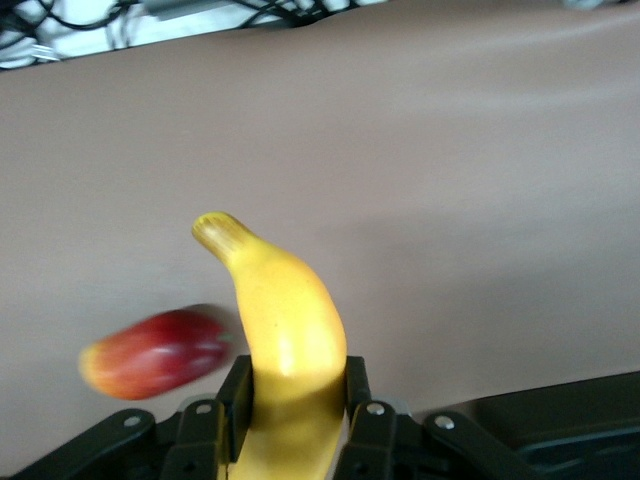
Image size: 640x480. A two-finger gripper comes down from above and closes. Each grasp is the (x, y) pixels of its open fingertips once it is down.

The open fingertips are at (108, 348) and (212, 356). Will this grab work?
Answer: No

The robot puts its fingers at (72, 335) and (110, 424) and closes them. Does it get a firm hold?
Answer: No

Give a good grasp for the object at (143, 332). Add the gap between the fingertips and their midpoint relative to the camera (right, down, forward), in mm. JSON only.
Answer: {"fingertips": [[143, 306], [178, 398]], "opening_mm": 84, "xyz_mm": [-138, 92, 329]}

